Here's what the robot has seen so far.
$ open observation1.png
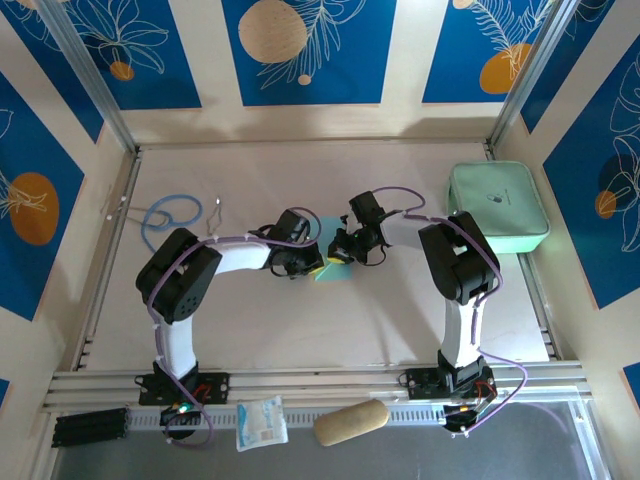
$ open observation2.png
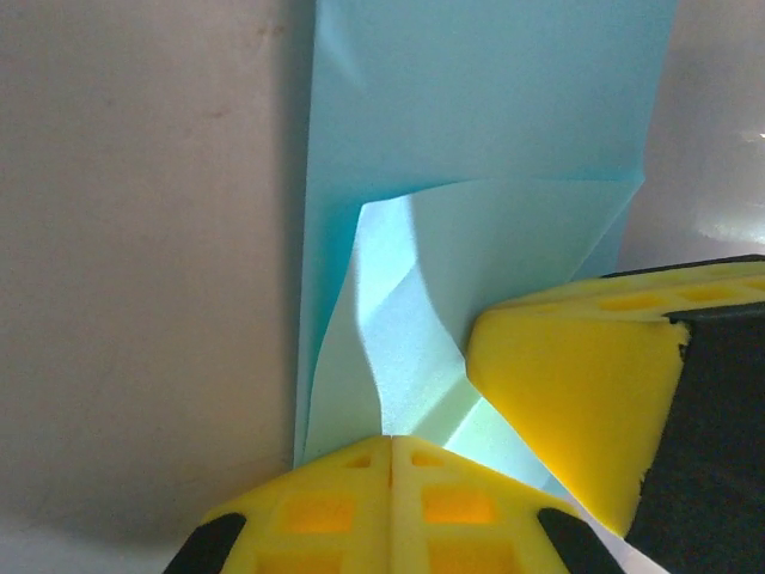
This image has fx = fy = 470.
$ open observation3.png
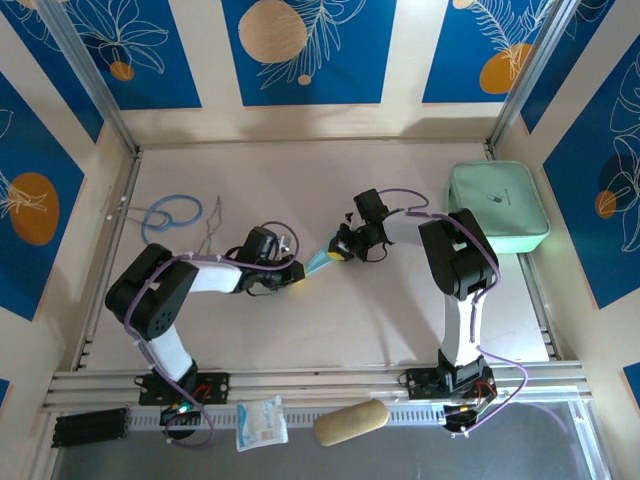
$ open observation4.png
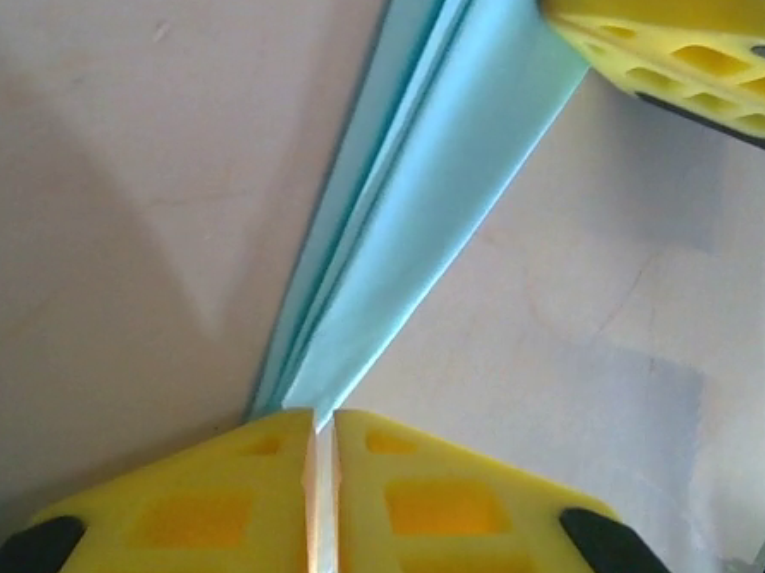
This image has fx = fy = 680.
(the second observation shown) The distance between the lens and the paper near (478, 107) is 0.08 m.
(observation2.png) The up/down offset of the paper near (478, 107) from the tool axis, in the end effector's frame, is 0.06 m up.
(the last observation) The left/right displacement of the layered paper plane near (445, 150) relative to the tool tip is 0.02 m to the right.
